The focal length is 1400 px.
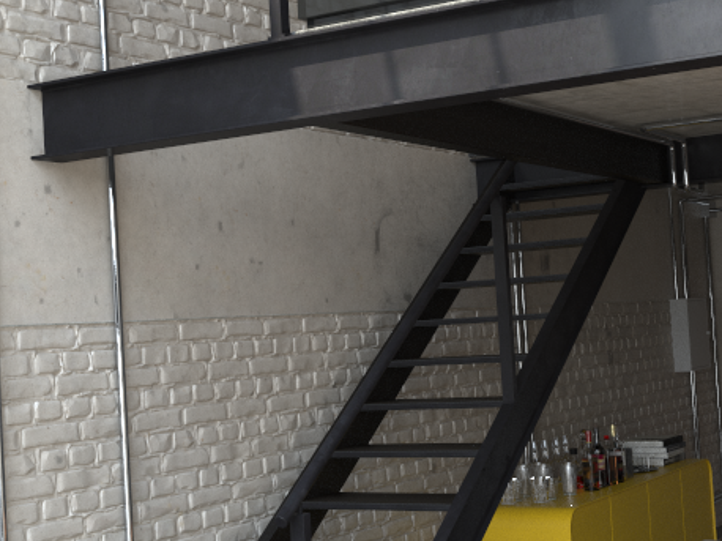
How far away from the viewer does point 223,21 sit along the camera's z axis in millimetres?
5447

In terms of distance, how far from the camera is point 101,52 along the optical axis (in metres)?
4.78

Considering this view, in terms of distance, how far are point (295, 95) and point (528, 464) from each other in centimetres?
400

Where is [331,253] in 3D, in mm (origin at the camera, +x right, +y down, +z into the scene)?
(-126, -75, 6006)

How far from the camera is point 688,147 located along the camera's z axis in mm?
6718

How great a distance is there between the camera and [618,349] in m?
8.95

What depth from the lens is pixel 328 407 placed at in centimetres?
591

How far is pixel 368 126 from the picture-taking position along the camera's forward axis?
14.0 feet

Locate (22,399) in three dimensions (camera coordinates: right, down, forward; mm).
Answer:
(-1061, 405, 4378)

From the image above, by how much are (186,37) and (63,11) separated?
669 mm

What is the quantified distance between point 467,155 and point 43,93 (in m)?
3.14

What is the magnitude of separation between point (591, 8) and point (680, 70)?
0.28m

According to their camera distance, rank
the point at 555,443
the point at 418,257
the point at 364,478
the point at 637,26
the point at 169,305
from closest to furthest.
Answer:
the point at 637,26, the point at 169,305, the point at 364,478, the point at 418,257, the point at 555,443

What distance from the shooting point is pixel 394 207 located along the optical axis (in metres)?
6.52

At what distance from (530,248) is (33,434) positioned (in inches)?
109

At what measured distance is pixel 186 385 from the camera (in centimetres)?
510

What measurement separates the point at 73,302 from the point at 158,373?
1.66 ft

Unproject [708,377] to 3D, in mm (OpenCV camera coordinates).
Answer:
(2621, 808, 10523)

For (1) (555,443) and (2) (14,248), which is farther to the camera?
(1) (555,443)

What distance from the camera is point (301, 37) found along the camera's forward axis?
3.95 meters

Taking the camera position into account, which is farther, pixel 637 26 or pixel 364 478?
pixel 364 478

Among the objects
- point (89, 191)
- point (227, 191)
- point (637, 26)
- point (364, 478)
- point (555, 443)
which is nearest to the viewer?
point (637, 26)

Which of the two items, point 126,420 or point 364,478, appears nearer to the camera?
point 126,420
